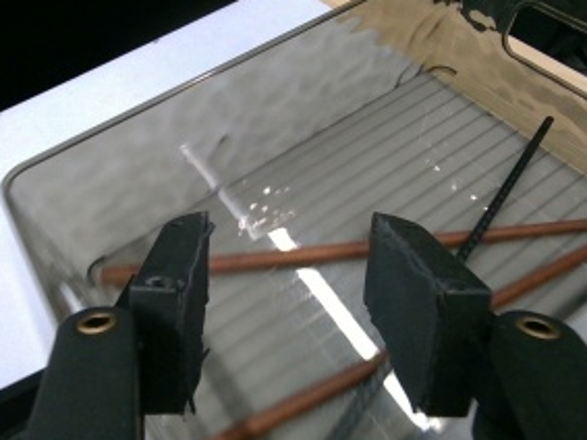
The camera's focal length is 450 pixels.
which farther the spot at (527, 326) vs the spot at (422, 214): The spot at (422, 214).
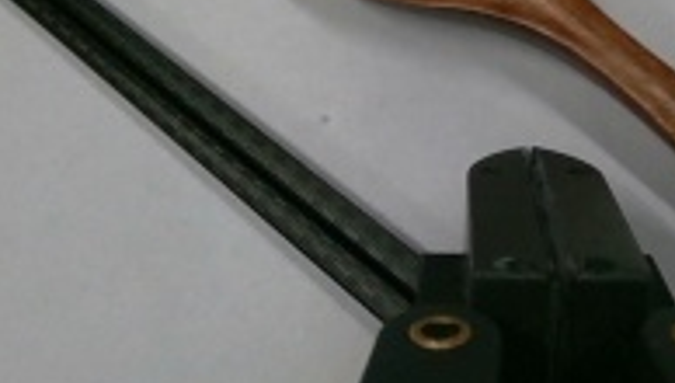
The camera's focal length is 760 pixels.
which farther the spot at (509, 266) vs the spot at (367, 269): The spot at (367, 269).
